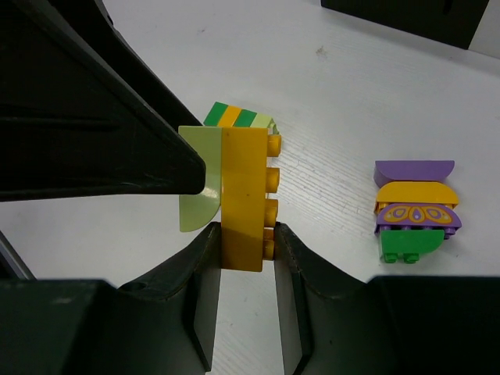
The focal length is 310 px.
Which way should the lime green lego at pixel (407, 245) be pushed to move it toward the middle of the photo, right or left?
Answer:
left
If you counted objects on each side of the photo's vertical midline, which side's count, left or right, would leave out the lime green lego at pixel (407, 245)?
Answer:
left
